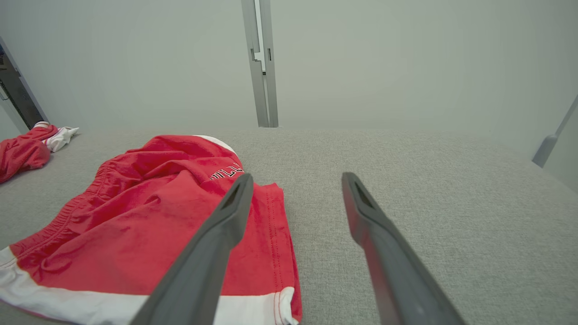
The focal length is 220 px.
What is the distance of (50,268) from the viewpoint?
20.9 cm

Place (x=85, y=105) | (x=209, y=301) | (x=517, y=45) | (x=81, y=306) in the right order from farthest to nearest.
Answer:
(x=85, y=105)
(x=517, y=45)
(x=81, y=306)
(x=209, y=301)

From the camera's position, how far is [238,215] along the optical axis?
0.084 meters

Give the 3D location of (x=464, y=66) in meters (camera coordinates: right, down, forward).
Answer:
(0.524, -0.283, 0.645)

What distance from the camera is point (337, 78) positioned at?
2.326 ft

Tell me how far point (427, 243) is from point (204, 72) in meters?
0.779

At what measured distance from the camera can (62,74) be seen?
2.662ft

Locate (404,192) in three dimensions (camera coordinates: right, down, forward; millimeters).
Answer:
(152, 40, 290)

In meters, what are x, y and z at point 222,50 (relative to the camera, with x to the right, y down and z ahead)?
(-0.212, -0.355, 0.708)

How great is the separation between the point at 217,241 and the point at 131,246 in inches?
7.53

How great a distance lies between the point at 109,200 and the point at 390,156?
40.2 centimetres

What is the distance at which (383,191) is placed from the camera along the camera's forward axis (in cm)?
29.2

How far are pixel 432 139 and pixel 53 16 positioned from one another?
3.943 ft

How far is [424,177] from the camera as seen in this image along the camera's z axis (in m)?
0.315

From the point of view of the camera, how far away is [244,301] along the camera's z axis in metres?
0.182

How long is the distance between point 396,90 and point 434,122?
0.178 metres

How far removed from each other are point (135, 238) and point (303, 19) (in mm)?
671

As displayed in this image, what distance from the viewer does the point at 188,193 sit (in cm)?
22.9

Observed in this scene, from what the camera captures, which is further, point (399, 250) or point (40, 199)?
point (40, 199)

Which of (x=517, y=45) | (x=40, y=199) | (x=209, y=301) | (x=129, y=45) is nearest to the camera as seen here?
(x=209, y=301)

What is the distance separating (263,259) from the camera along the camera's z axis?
20.5cm

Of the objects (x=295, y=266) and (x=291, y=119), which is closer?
(x=295, y=266)

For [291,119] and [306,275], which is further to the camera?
[291,119]
